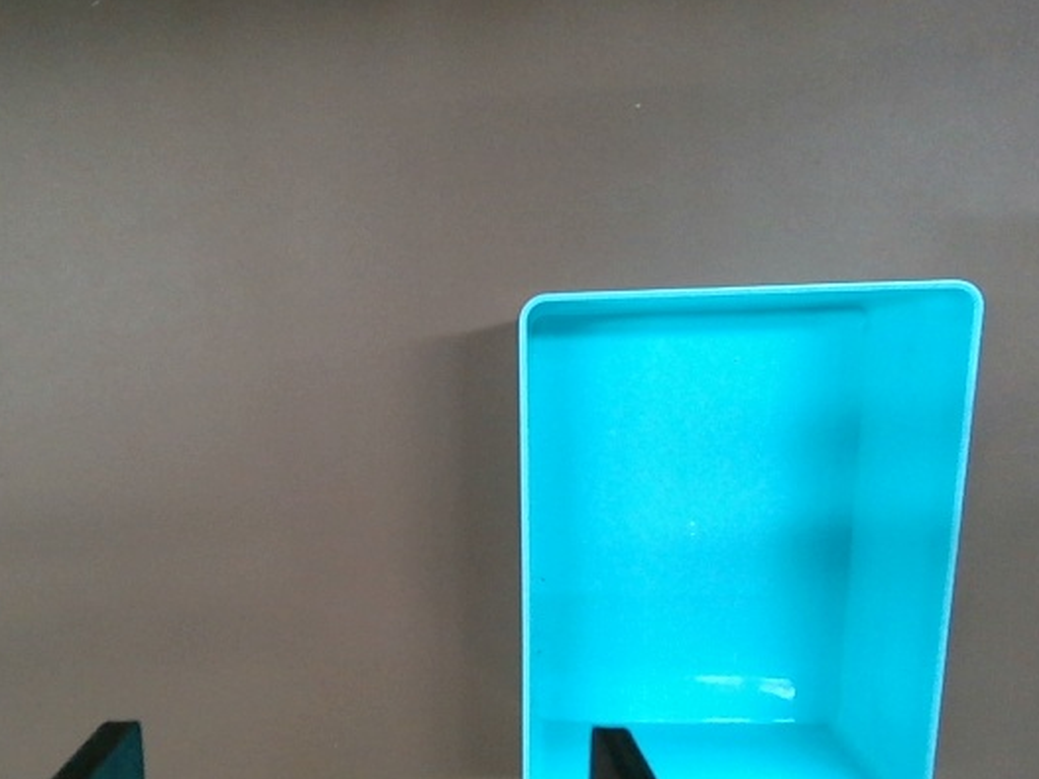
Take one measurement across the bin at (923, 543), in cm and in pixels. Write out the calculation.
Physical size ≈ 25.7 cm
Edges: (522, 554), (957, 554)
Size in pixels = 957 - 522 = 435 px
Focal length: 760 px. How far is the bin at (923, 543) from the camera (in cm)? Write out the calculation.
Distance from the camera = focal length · physical size / size in pixels = 760 · 25.7 / 435 = 44.9 cm
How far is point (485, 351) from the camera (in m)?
0.520
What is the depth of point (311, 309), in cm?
52.6
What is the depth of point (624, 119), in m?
0.486
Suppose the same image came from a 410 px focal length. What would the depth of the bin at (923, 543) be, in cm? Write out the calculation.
Distance from the camera = focal length · physical size / size in pixels = 410 · 25.7 / 435 = 24.2 cm
